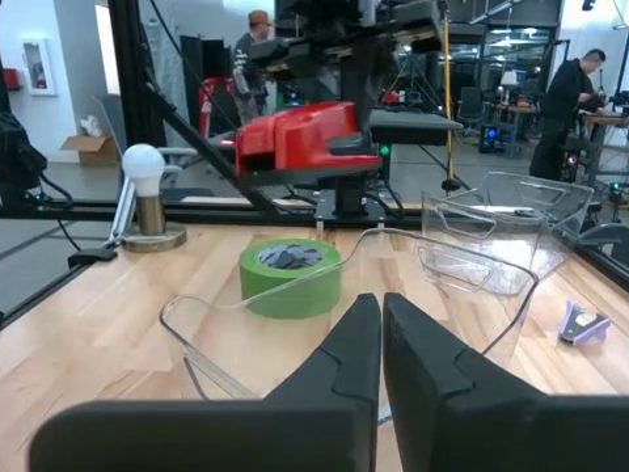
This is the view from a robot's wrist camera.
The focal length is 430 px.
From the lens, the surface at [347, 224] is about 75 cm away.
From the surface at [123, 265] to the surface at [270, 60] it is 36 cm.
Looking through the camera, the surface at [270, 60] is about 41 cm away.
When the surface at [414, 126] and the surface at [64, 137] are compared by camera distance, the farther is the surface at [64, 137].
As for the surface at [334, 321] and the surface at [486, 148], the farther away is the surface at [486, 148].
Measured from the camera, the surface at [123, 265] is 61 cm away.
